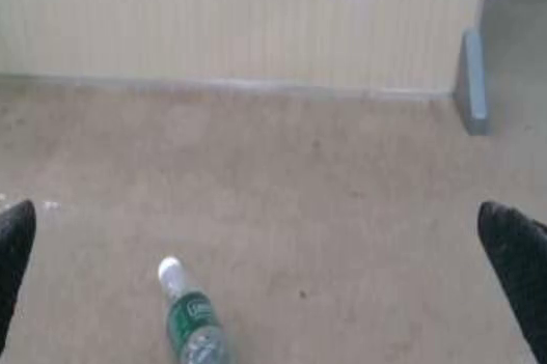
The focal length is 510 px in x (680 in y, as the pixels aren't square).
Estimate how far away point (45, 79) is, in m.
1.21
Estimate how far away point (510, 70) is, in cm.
114.7
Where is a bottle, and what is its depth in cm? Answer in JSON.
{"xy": [198, 341], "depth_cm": 51.6}
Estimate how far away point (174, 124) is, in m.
1.02
